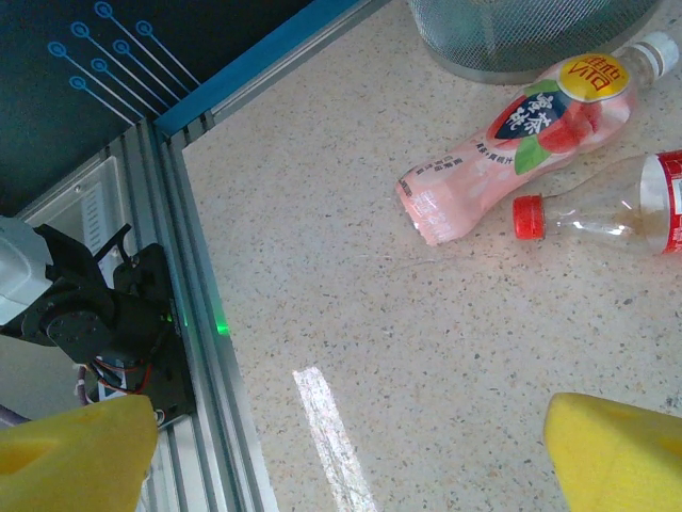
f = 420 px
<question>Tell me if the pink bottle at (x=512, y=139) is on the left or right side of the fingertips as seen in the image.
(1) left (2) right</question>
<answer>2</answer>
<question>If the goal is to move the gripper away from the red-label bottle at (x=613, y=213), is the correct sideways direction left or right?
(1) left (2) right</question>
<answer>1</answer>
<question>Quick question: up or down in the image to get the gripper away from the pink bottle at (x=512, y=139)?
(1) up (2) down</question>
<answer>2</answer>
